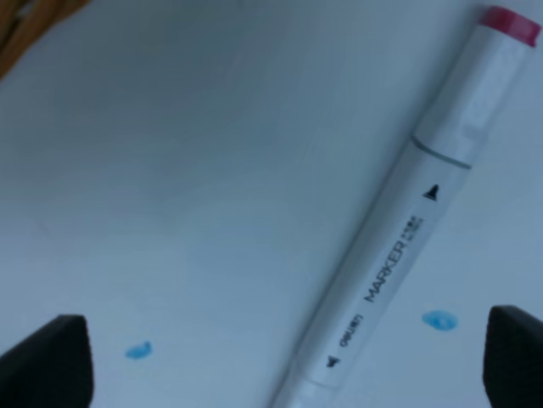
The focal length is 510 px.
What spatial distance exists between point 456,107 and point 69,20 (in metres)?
0.113

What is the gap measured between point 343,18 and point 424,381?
0.132 metres

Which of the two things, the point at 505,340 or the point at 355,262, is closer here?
the point at 505,340

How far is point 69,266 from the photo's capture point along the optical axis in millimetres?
173

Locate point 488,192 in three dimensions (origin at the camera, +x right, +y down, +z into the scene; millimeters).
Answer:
(70, -5, 166)

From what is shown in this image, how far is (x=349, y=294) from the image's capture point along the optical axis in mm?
173

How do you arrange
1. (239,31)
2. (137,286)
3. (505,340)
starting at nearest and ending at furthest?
(505,340), (239,31), (137,286)

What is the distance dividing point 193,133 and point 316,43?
0.148 feet

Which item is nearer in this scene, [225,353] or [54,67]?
[54,67]

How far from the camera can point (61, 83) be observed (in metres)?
0.151

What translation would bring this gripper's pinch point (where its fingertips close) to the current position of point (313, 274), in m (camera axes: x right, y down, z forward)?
(0.010, -0.008, 0.055)

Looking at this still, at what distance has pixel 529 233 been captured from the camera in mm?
171

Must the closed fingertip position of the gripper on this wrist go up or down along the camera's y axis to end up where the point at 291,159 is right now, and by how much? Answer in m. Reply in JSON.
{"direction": "up", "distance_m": 0.046}

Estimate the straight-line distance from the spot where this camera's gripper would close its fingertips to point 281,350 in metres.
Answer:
0.069

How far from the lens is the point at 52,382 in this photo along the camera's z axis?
10.1 centimetres

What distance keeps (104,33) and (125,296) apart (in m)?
0.086

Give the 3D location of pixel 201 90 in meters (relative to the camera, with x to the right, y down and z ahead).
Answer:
(-0.021, -0.035, 0.153)

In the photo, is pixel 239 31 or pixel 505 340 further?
pixel 239 31

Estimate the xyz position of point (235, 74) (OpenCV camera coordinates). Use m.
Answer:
(-0.011, -0.039, 0.151)

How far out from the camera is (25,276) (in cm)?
17.4

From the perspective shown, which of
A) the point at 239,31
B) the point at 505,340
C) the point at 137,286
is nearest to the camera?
the point at 505,340

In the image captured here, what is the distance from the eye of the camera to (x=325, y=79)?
15.2 cm

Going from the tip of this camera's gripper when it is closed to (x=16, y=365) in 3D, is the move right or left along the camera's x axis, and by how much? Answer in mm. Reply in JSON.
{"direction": "left", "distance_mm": 50}

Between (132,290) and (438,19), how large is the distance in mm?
129

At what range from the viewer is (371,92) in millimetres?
154

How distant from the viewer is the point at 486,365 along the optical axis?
11.9cm

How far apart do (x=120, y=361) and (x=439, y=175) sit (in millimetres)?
129
